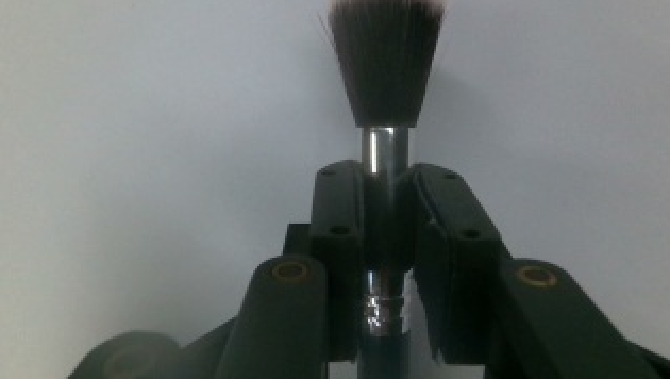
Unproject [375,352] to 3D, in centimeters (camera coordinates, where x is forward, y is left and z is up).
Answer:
(9.1, -0.8, -3.2)

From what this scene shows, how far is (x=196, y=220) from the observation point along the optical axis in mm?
134

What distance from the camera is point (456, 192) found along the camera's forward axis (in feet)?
0.26

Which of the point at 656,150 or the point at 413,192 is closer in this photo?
the point at 413,192

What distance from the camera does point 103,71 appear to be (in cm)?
14.1

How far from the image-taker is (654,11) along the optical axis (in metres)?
0.12

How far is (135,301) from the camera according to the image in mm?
135

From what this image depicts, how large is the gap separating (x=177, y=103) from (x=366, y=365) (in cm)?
9.1

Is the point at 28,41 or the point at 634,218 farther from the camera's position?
the point at 28,41

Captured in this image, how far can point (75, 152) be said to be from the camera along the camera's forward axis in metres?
0.14

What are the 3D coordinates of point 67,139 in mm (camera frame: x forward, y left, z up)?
(141, 82, 15)

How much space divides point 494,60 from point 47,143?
13.4 centimetres

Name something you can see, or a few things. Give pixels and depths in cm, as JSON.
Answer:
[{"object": "makeup brush", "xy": [383, 69], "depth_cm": 7.9}]

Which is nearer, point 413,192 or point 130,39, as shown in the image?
point 413,192

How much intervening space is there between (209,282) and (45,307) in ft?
0.17

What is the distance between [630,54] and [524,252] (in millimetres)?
60

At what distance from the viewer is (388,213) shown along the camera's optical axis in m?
0.08

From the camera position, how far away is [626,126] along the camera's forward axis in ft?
0.39
